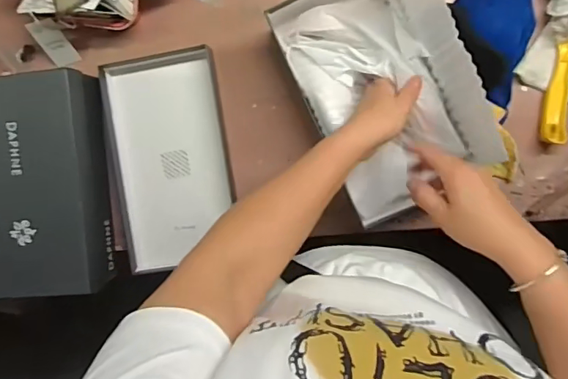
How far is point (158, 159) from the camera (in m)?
0.667
